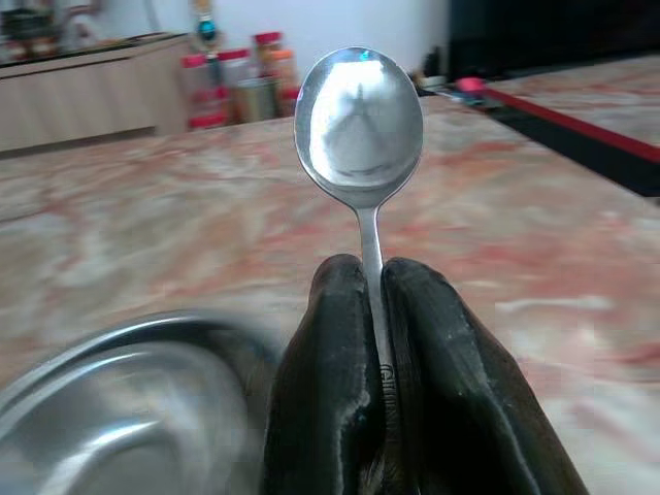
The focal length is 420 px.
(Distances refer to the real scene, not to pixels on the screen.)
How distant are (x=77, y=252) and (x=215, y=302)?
210 millimetres

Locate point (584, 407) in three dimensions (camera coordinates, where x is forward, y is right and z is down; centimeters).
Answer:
(20.8, 12.6, 8.1)

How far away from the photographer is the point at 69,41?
107.6cm

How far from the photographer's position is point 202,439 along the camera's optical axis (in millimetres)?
186

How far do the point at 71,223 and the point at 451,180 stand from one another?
458 millimetres

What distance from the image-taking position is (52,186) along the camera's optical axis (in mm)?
680

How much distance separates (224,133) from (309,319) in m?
0.816

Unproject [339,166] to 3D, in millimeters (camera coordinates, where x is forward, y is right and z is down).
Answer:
(127, 3, -24)

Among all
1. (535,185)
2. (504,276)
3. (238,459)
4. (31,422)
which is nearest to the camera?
(238,459)

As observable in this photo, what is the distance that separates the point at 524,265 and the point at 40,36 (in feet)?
3.614

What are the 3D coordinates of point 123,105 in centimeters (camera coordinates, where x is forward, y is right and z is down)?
(93.6, -46.6, -31.2)

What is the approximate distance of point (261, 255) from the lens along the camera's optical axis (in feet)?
1.263

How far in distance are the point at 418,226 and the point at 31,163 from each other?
790 mm

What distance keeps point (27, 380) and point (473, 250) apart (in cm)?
30.7

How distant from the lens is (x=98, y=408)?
0.209 m

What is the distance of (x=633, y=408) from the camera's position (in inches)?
8.08

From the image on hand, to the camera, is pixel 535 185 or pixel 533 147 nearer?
pixel 535 185

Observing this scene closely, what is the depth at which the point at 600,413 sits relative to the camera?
205mm

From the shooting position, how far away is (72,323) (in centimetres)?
32.7

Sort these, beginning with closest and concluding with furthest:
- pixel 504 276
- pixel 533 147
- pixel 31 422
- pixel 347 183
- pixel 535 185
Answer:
1. pixel 347 183
2. pixel 31 422
3. pixel 504 276
4. pixel 535 185
5. pixel 533 147

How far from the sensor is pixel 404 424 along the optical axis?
2.73 inches

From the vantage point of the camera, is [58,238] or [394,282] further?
[58,238]
